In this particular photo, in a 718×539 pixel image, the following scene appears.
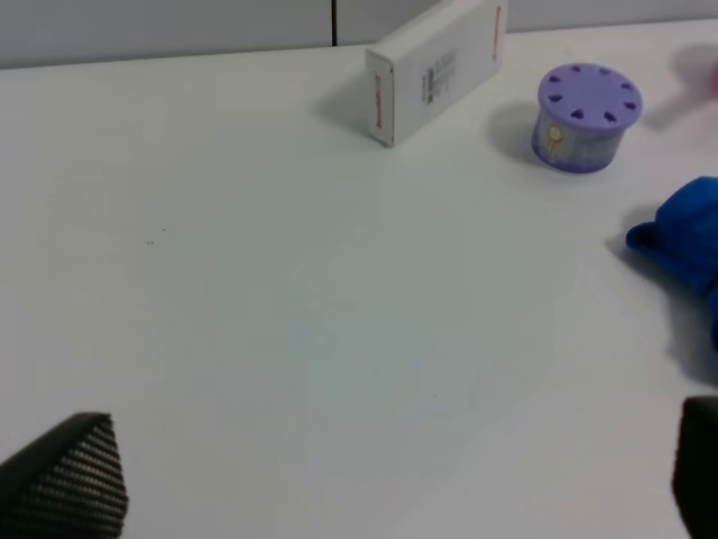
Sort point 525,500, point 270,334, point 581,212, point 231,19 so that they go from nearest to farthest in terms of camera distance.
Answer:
point 525,500 < point 270,334 < point 581,212 < point 231,19

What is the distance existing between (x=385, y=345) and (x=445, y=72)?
247mm

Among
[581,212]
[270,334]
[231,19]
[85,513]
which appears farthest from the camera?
[231,19]

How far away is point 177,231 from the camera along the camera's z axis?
18.99 inches

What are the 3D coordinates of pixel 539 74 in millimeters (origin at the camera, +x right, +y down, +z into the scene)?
(163, -171, 615)

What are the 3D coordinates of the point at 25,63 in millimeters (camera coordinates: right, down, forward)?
(-291, -177, 603)

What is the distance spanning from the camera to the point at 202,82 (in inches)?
23.52

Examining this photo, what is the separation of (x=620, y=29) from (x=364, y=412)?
48.4 cm

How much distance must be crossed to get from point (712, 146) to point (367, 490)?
0.402m

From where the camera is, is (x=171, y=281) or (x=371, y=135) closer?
(x=171, y=281)

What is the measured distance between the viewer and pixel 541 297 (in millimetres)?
450

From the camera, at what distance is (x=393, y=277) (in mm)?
458

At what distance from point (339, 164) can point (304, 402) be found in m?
0.210

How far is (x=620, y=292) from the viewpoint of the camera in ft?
1.490

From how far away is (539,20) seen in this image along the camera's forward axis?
2.141ft

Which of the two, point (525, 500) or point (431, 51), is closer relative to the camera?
point (525, 500)

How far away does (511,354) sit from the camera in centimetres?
42.0

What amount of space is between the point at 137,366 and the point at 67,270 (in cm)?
9.7

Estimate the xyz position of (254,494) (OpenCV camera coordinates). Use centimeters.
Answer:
(-5.4, 12.0, 36.0)

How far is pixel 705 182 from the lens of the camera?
0.443 meters

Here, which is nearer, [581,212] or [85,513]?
[85,513]

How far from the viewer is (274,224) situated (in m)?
0.489

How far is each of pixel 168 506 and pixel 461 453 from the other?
0.157 metres
